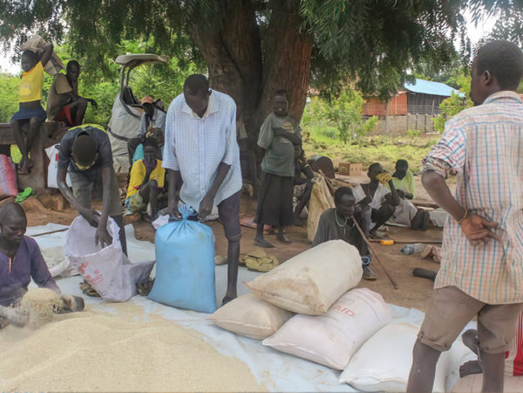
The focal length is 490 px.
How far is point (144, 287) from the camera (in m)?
3.488
